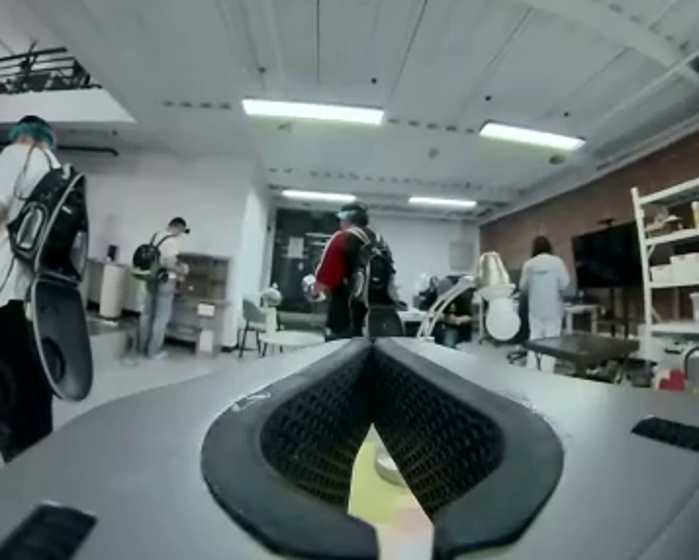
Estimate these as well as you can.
What's nearer the camera in this picture, the spot at pixel x=437, y=243 or the spot at pixel x=167, y=126? Answer in a sentence.
The spot at pixel x=167, y=126 is closer.
Which is further into the scene, the spot at pixel x=441, y=136 or the spot at pixel x=382, y=183? Answer in a sentence.
That would be the spot at pixel x=382, y=183.
i need the depth for the spot at pixel x=128, y=153
I need it in metres. Answer in a sentence.
The camera is 3.66 m from the spot at pixel x=128, y=153.
Quick one: the spot at pixel x=233, y=284 nearer the lens than the spot at pixel x=333, y=98?
No.
Distance of the spot at pixel x=441, y=136 relative to the spot at pixel x=333, y=98? I need it in metres. Tell me briefly.
roughly 1.45 m
How far do you reckon the spot at pixel x=233, y=284 is from the spot at pixel x=128, y=153? I need it in metres. Tell me briefly.
Roughly 2.62 m in a straight line.
